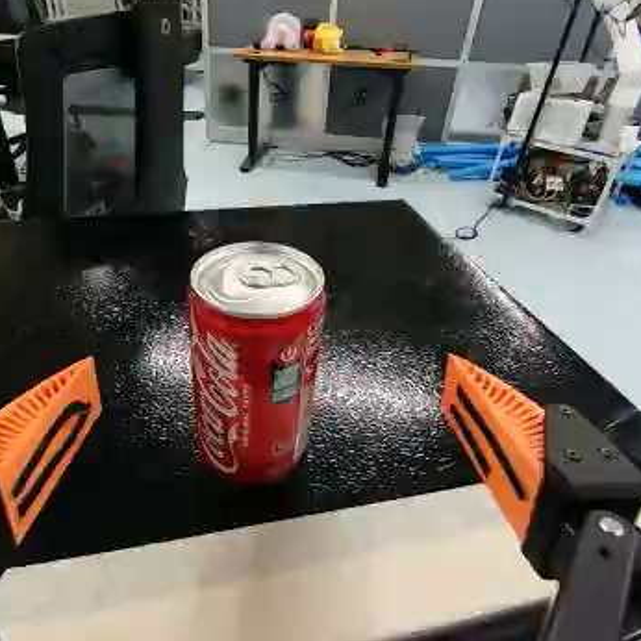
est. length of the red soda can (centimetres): 12
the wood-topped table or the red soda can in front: red soda can
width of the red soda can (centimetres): 5
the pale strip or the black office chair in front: pale strip
